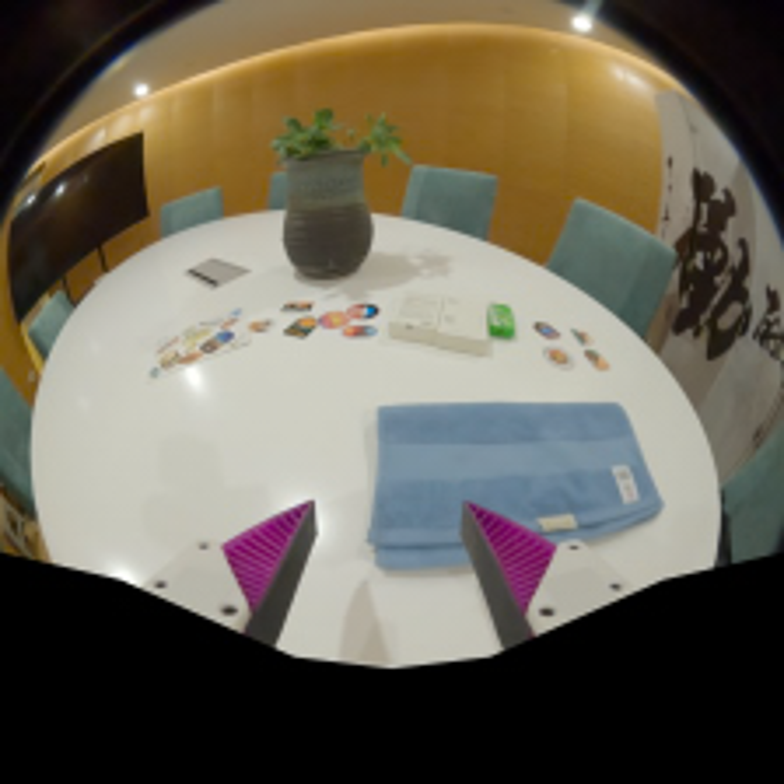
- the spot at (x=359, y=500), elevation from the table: 0 inches
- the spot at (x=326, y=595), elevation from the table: 0 inches
